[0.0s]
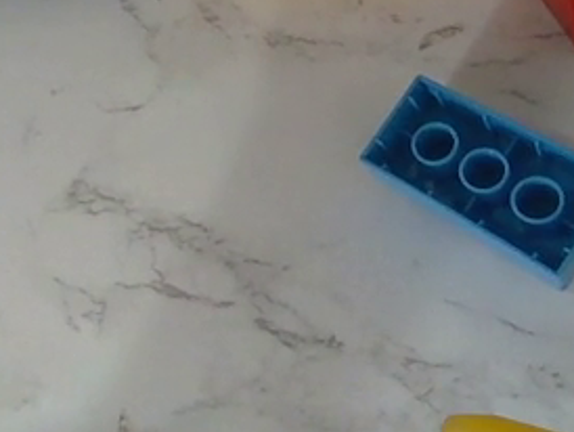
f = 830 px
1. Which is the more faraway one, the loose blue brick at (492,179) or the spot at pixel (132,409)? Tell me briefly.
The spot at pixel (132,409), it's more distant.
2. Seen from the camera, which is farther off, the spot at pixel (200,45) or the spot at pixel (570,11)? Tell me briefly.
That would be the spot at pixel (200,45).
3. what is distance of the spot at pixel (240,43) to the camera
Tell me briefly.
The camera is 12.1 inches from the spot at pixel (240,43).
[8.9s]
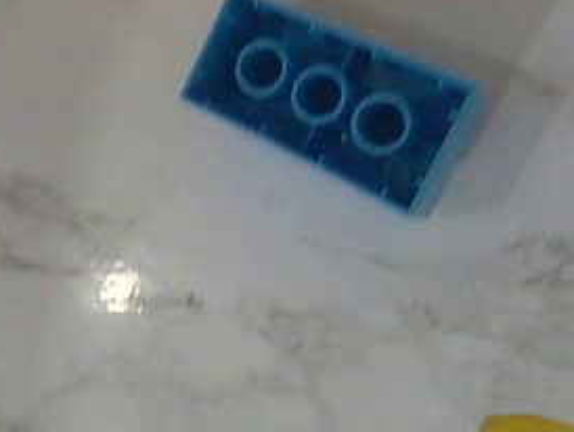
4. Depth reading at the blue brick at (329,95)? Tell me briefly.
7.8 inches.
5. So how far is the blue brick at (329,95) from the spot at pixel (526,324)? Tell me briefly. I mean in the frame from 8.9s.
My estimate is 2.6 inches.
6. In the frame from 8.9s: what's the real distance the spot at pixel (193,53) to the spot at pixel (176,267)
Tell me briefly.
2.4 inches or so.
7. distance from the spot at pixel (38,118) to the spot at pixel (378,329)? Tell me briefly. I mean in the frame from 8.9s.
It comes to 4.7 inches.
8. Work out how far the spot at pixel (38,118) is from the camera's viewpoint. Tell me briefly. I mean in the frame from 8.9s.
Estimated at 9.7 inches.
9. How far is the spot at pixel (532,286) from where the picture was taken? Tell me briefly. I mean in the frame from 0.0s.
Roughly 9.8 inches.
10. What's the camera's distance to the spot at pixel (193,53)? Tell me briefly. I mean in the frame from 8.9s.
Roughly 9.0 inches from the viewpoint.
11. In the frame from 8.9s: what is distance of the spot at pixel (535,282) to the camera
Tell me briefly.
Roughly 7.8 inches.
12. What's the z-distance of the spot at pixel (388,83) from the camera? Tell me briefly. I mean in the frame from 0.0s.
Roughly 11.1 inches from the viewpoint.
